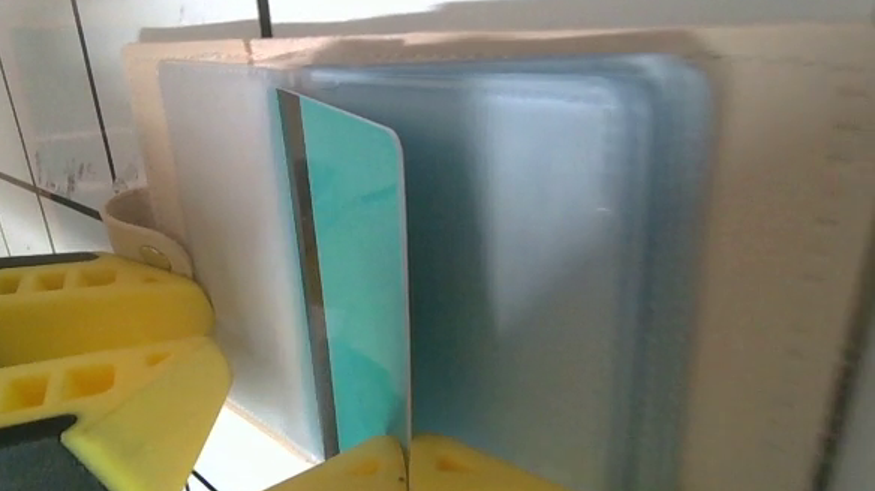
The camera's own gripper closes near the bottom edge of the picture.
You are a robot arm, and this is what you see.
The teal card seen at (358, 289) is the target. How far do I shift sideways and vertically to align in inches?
Left 0.3 in; up 0.7 in.
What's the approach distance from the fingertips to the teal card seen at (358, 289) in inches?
0.9 in.
